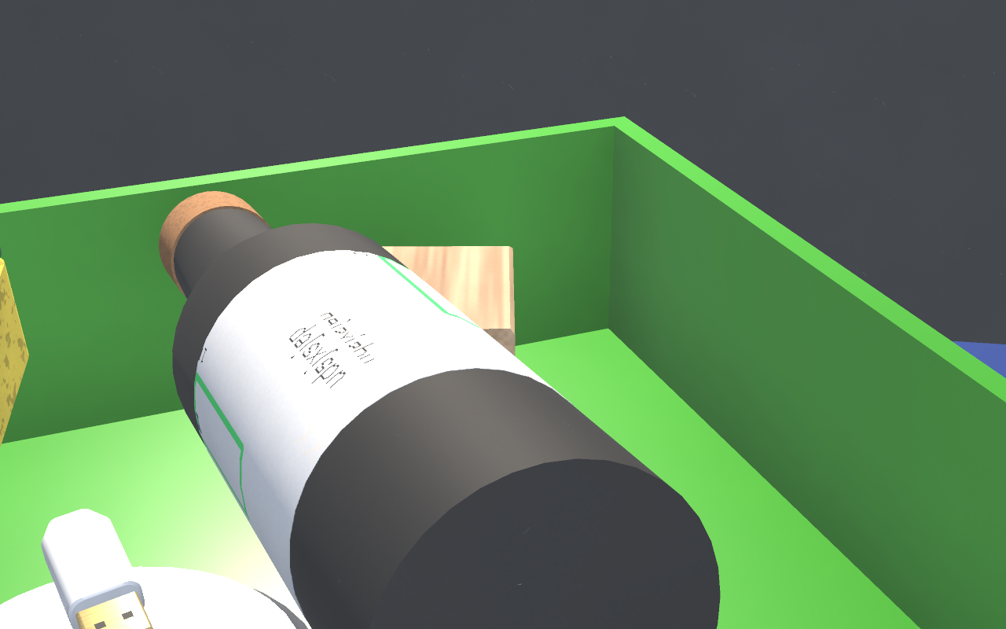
estimated depth of the bottle at column 410, row 446 (m):
0.243
point-to-point distance the spot at column 424, row 366–the bottle at column 410, row 446 (m):
0.025
distance between the spot at column 127, row 627 and the spot at column 130, row 544 (m):
0.102
the spot at column 127, row 627 minus the spot at column 446, row 381 depth (m):
0.054
the spot at column 691, row 280 camera depth (m):
0.462
the spot at column 424, row 366 or the spot at column 810, row 452 farther away:
spot at column 810, row 452
estimated 3D distance, the spot at column 446, row 381 to the spot at column 691, row 280 (m):
0.215
